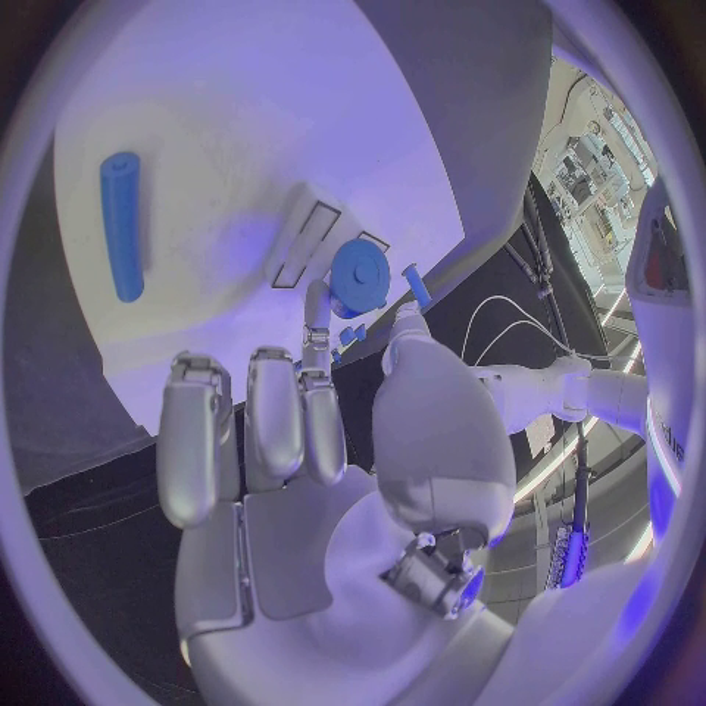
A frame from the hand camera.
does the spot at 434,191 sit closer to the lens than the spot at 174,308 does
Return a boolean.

False

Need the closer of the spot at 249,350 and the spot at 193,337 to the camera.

spot at 193,337

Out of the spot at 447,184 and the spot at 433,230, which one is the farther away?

spot at 433,230

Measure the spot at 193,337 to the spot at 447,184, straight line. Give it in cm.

22.6

